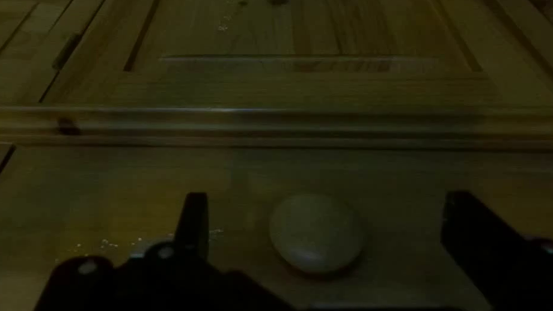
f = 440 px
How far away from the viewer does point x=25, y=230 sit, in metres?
The camera is 0.23 metres from point x=25, y=230.

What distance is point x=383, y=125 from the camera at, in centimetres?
Somewhere near 30 centimetres.

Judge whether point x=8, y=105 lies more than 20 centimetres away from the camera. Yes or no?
Yes.

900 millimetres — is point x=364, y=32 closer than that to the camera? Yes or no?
Yes.

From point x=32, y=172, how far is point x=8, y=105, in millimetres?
It's about 68 millimetres.

